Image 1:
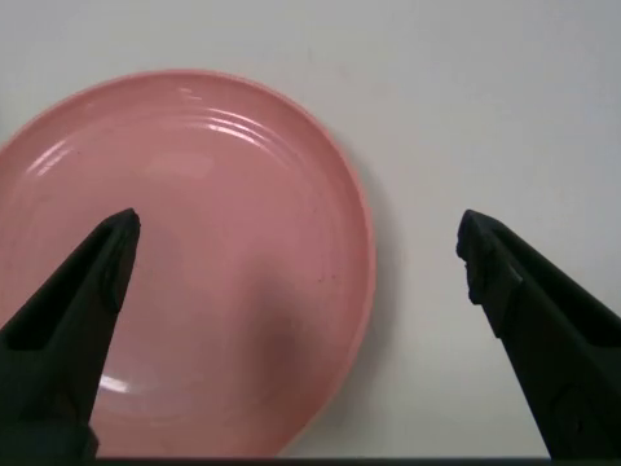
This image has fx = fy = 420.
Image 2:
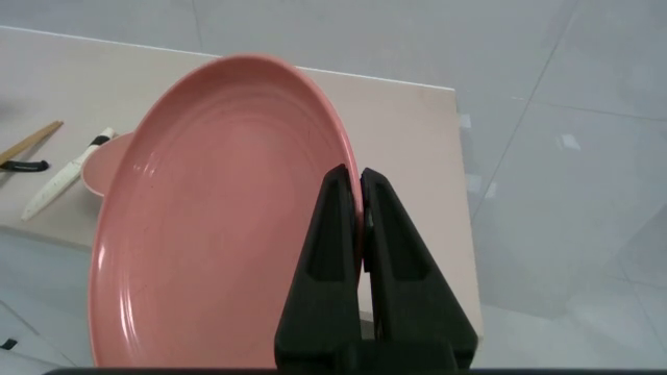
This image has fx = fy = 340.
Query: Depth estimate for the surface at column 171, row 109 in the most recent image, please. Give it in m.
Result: About 0.175 metres
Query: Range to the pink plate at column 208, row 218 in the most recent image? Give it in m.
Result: About 0.172 metres
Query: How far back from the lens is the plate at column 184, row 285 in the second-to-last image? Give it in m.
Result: About 0.170 metres
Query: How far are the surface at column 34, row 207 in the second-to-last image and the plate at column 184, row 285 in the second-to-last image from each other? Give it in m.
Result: About 0.078 metres
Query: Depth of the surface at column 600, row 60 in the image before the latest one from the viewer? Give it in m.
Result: About 0.209 metres
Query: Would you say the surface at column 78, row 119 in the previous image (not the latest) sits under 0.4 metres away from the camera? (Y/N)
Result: Y
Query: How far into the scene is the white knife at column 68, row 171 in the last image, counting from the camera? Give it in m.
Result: About 0.487 metres
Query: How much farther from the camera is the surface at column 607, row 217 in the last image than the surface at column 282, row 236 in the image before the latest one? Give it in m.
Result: 0.724 metres
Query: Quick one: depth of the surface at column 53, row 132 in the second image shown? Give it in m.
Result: About 0.574 metres
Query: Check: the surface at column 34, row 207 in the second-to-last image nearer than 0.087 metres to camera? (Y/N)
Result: N
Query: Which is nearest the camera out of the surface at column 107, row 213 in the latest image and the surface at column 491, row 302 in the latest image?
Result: The surface at column 107, row 213 in the latest image
